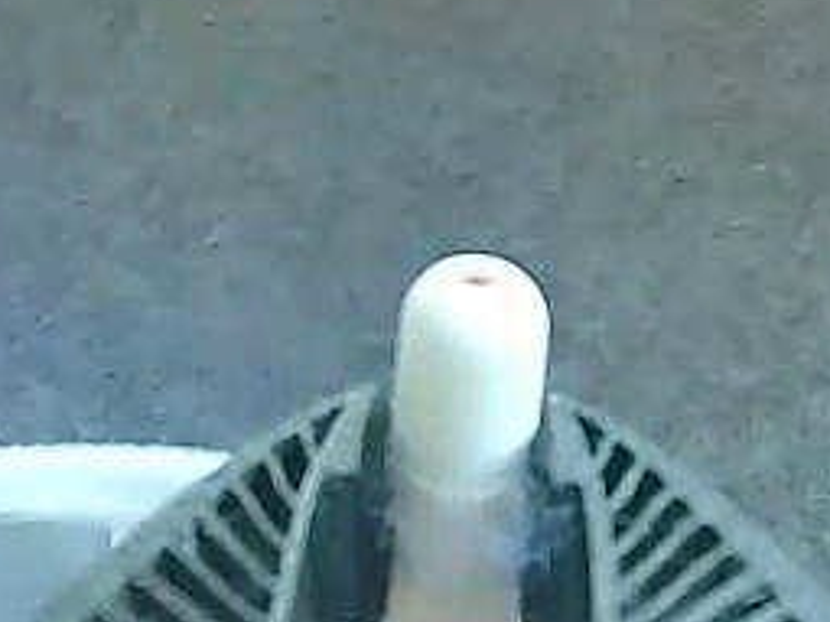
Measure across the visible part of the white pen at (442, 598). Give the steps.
Real span: about 1.1 cm
Edge pixels: (390, 593), (519, 607)
Apparent span = sqrt((519 - 390)^2 + (607 - 593)^2) = 130 px
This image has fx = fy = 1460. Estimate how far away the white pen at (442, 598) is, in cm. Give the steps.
Depth = focal length * real span / apparent span = 1460 * 1.1 / 130 = 12.4 cm
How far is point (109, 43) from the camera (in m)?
0.550
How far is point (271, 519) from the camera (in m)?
0.114
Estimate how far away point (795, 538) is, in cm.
39.4
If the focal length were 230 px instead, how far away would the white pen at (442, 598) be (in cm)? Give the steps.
Depth = focal length * real span / apparent span = 230 * 1.1 / 130 = 1.9 cm
